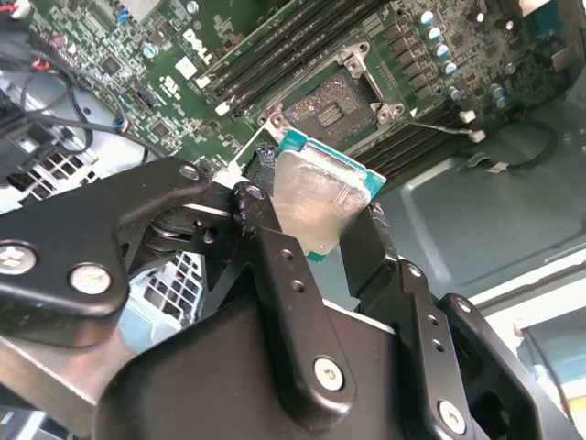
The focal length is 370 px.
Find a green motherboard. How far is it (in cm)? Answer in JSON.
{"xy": [432, 61], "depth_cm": 26.7}
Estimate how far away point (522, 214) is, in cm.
23.3
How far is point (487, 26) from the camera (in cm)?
25.4
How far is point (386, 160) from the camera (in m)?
0.312
